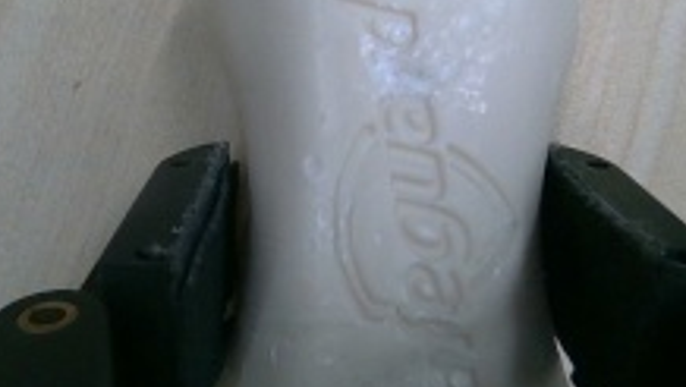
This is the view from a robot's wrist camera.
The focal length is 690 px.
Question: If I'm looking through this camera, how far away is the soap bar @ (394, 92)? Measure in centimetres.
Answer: The camera is 7.9 centimetres from the soap bar @ (394, 92).

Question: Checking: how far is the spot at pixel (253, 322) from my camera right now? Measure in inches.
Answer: Roughly 3.2 inches.

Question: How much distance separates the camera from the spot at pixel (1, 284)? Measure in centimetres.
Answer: Looks like 10.8 centimetres.

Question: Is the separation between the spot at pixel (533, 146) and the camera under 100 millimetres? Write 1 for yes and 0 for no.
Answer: 1

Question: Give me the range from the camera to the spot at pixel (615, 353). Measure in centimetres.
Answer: Roughly 7.6 centimetres.

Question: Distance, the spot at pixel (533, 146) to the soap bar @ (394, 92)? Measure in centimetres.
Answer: It's about 2.0 centimetres.

